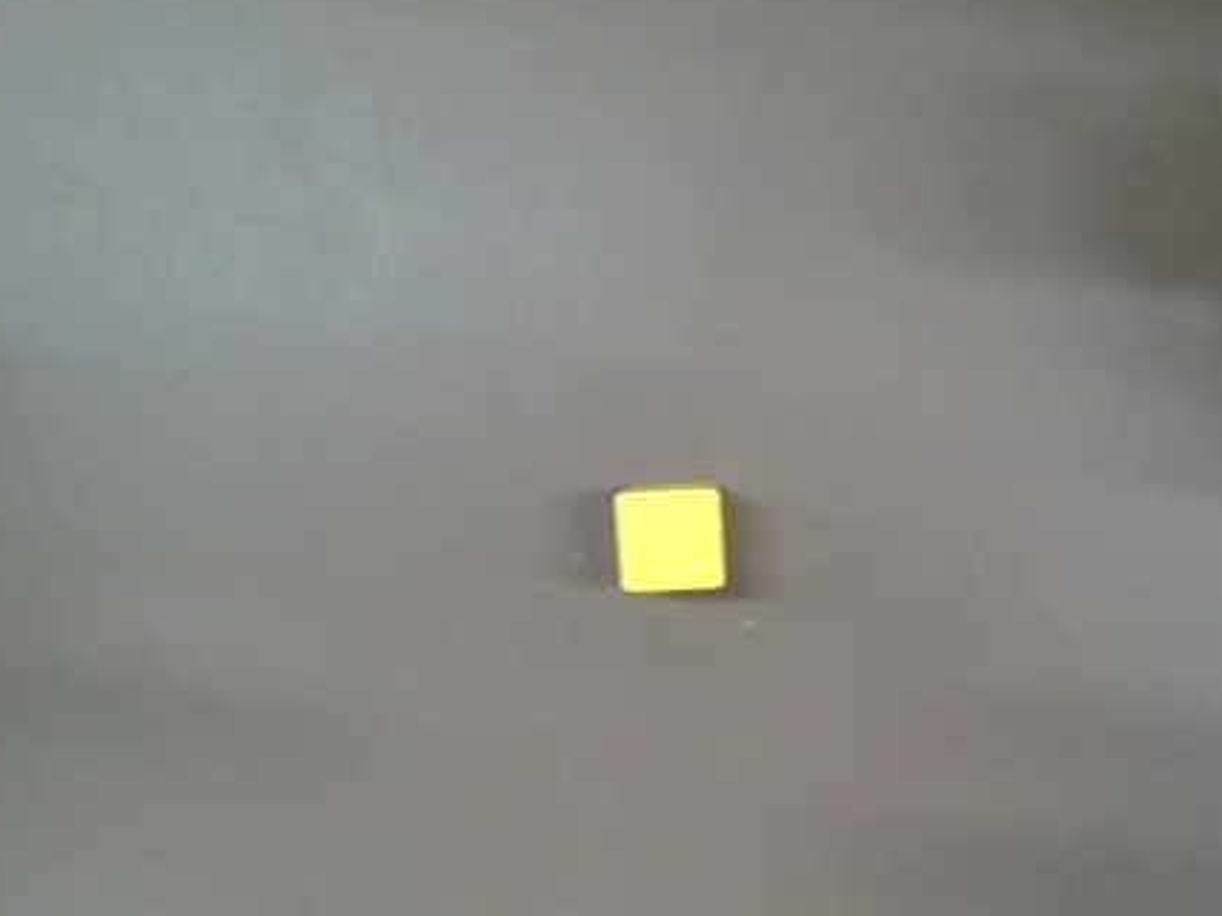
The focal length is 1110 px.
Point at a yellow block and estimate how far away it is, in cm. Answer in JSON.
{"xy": [671, 525], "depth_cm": 54.2}
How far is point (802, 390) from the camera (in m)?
0.58
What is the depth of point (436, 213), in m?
0.56
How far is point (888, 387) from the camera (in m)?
0.58
